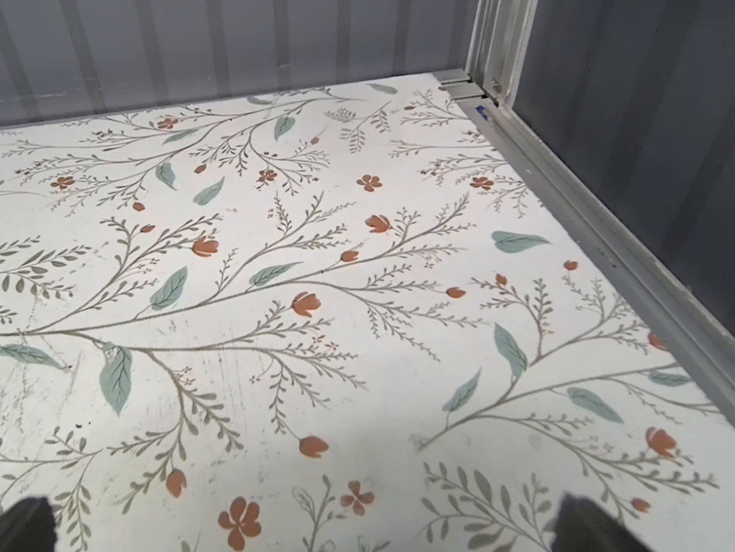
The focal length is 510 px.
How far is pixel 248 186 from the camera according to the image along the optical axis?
337 mm

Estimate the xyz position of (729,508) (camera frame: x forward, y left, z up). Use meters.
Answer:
(0.219, -0.135, -0.081)

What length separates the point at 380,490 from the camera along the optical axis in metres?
0.212

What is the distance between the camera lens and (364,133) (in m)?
0.387

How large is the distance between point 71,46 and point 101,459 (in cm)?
33.6

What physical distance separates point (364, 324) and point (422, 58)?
31.7cm

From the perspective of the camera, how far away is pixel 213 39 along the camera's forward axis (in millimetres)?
419

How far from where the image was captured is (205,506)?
0.201 metres

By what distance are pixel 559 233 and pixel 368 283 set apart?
0.399 ft

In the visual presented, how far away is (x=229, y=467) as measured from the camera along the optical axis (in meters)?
0.212

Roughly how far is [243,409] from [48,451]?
83mm

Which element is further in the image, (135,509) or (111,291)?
(111,291)

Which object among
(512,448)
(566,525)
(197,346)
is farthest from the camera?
(197,346)

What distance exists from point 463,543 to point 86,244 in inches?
9.81

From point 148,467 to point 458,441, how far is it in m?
0.130

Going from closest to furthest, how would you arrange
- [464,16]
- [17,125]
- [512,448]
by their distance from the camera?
[512,448]
[17,125]
[464,16]

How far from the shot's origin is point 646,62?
349 millimetres

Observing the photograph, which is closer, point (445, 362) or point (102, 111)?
point (445, 362)

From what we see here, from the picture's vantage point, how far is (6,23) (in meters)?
0.362

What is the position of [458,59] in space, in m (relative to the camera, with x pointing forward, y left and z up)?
(0.499, -0.086, 0.199)

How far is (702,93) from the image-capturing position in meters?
0.317

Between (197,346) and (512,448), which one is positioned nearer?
(512,448)

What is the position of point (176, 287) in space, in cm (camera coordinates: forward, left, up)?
(27.4, 10.7, -0.6)
